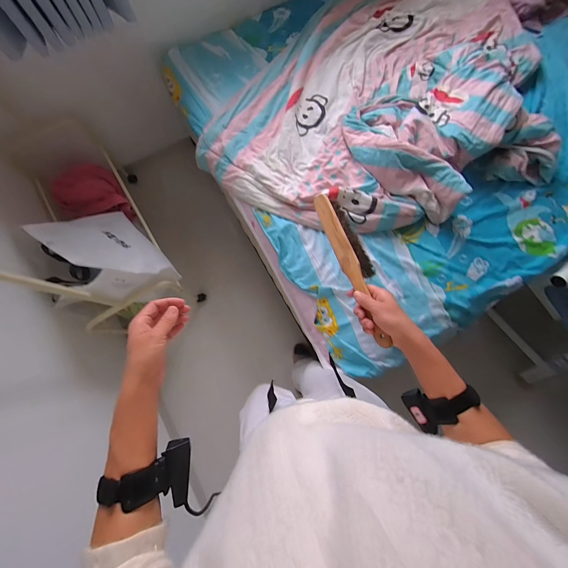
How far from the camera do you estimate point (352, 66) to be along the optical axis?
108.2 cm

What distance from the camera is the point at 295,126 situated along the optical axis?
1.019m

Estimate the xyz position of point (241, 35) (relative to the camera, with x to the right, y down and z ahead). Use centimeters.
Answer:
(-17.8, -103.1, 113.8)

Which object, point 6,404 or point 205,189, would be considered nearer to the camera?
point 6,404

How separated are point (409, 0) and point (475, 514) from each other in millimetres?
1707

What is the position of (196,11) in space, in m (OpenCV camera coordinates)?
(-0.338, -1.056, 1.062)

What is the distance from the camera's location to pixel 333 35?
110.1cm

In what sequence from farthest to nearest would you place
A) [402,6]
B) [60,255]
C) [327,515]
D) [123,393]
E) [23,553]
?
[402,6], [60,255], [23,553], [123,393], [327,515]

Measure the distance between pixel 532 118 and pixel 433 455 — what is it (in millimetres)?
1217

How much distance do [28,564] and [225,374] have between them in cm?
105.4

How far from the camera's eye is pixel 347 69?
3.541 feet

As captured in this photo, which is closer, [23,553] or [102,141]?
[23,553]

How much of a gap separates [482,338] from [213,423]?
55.03 inches

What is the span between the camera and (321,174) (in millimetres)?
960

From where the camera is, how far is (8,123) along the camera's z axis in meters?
1.019

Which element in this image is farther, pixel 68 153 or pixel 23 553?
pixel 68 153

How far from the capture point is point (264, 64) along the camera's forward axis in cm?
108.7

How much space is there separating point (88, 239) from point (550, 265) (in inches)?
62.13

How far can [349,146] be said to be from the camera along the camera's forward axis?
0.983 meters

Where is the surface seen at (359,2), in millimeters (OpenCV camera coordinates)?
(321, -1198, 1170)

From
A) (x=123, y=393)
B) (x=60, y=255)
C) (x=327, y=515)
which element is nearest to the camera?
(x=327, y=515)

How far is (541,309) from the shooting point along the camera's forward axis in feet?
3.507

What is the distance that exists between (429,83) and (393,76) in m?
0.135
